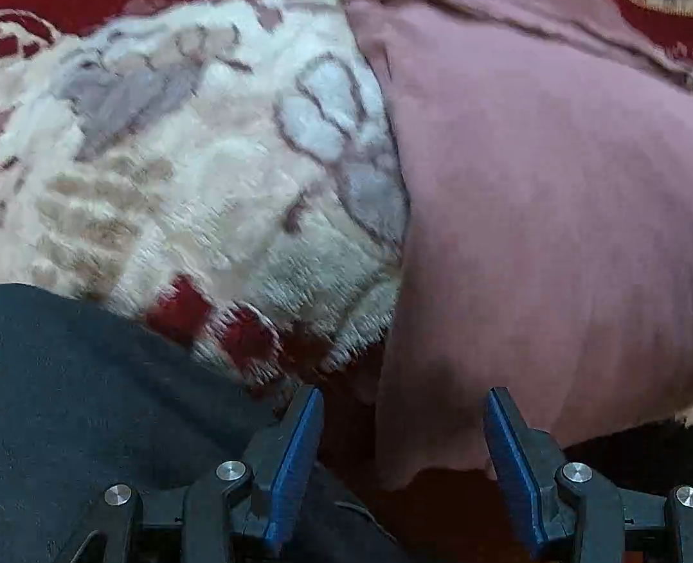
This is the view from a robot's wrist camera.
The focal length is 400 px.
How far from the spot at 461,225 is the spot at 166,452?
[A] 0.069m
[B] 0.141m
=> [B] 0.141m
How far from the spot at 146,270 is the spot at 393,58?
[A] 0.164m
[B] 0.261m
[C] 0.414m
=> [A] 0.164m
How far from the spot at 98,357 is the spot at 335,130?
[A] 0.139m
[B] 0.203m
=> [A] 0.139m
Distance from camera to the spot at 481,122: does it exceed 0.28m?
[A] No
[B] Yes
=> [A] No
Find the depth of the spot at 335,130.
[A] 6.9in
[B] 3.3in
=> [A] 6.9in
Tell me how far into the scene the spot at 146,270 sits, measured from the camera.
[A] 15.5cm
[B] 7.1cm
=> [A] 15.5cm
